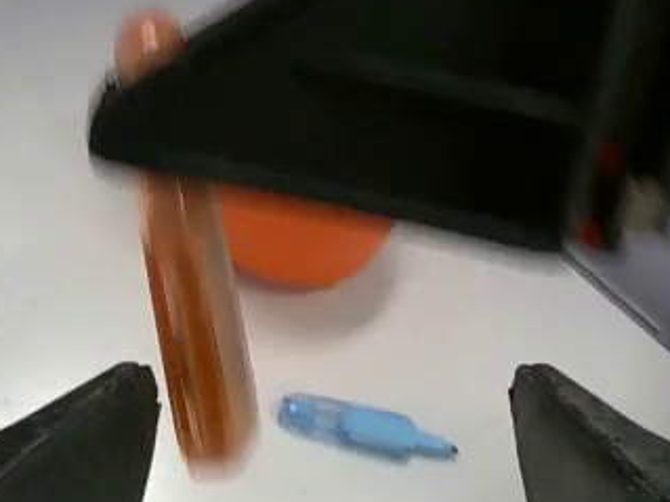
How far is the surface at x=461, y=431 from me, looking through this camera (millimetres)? 525 millimetres
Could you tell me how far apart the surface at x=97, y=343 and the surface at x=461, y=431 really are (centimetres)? 23.3 centimetres
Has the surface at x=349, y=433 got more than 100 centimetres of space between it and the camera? no
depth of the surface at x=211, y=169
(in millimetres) 140 millimetres
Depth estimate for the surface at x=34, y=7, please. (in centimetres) 63.0 centimetres
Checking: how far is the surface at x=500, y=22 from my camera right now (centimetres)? 13.9 centimetres
